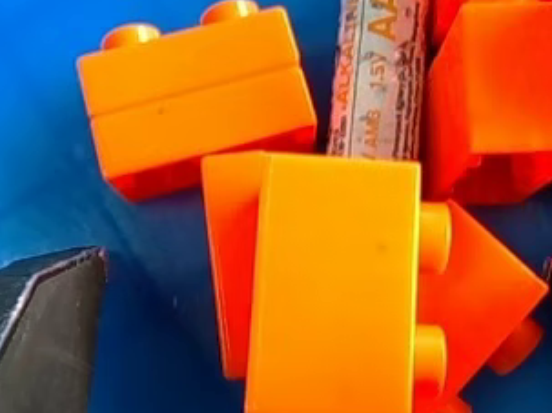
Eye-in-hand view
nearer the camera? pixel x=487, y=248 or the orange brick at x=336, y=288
The orange brick at x=336, y=288, it seems.
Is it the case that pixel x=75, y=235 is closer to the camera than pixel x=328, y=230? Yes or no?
No.
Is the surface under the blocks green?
No, the surface under the blocks is blue.
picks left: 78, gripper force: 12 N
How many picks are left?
There are 78 picks left.
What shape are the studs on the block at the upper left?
They're short round cylinders.
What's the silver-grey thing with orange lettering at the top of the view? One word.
Battery
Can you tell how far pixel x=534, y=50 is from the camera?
9.4 cm from the camera.
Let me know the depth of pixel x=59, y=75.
Depth: 12.1 cm.
